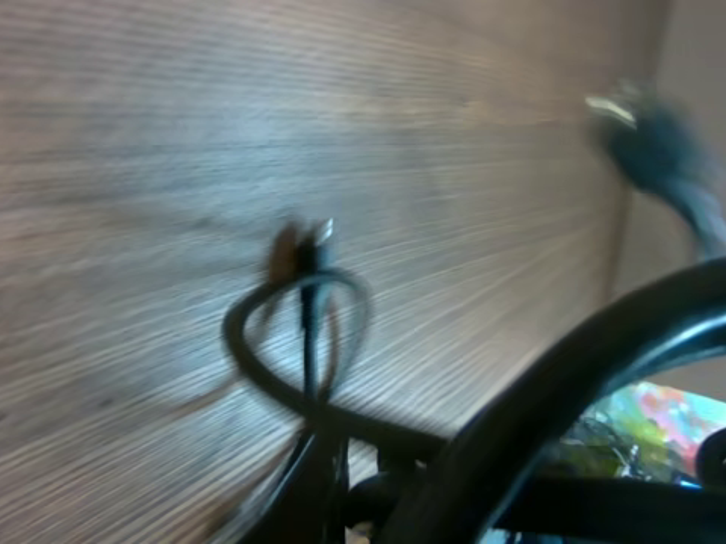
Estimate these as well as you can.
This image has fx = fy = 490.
Input: Where along the depth axis is the spot at (x=456, y=132), counting from the camera (centimeters)? Tell me briefly.
Output: About 27.7 centimeters from the camera.
Input: Which has the larger depth value, the spot at (x=546, y=274) or the spot at (x=59, y=272)? Tell me briefly.
Output: That would be the spot at (x=546, y=274).
Input: Which one is closer to the lens, the spot at (x=661, y=234) or the spot at (x=551, y=287), in this image? Tell me briefly.
Output: The spot at (x=551, y=287), it seems.
Input: How far back from the lens is the spot at (x=413, y=417) (centimeters)? Tell me briefly.
Output: Estimated at 32.2 centimeters.
Input: Quick one: depth of the spot at (x=401, y=88) (centimeters)? Tell me briefly.
Output: I'd estimate 22.9 centimeters.
Input: I'd like to know the distance between the spot at (x=551, y=287) and the spot at (x=661, y=234). In centimeters, please. Tell me briefly.
Output: About 34.6 centimeters.
